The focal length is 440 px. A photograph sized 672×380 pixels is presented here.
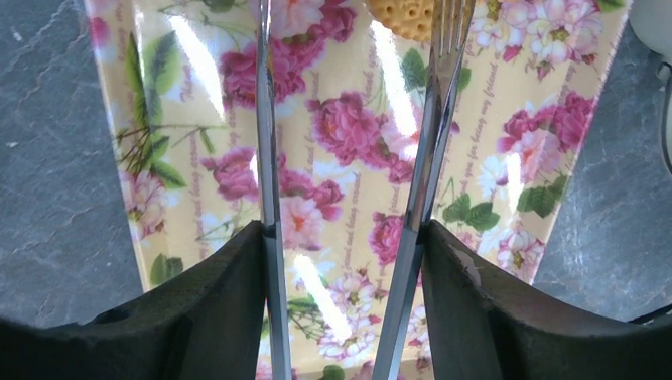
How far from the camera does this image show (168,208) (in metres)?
0.20

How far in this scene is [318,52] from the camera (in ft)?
0.58

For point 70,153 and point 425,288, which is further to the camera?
point 70,153

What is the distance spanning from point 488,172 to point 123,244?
7.35 inches

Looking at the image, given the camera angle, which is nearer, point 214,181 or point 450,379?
point 450,379

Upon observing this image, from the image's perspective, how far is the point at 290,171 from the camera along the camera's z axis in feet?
0.67

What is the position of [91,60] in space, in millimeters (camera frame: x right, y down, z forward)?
(-95, -50, 170)

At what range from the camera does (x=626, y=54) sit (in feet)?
0.69

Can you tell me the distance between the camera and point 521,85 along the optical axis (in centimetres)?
20.3

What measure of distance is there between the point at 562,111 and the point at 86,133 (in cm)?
22.0

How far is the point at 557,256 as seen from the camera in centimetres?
27.6

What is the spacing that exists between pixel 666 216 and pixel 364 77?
23.1 centimetres

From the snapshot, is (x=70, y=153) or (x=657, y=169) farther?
(x=657, y=169)

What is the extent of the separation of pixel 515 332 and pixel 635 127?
0.23m

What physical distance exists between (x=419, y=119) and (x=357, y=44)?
47 millimetres

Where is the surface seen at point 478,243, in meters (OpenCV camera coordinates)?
(0.082, 0.031, 0.251)

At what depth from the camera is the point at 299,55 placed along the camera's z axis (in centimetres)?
17.8

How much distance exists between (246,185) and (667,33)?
0.20 m

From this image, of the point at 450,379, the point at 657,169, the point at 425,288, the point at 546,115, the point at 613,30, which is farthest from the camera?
the point at 657,169

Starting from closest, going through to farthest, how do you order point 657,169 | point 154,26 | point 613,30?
point 154,26 < point 613,30 < point 657,169

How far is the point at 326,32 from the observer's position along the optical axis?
175 millimetres

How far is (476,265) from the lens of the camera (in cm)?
10.1

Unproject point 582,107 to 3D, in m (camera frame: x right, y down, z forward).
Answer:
(0.119, -0.040, 0.204)
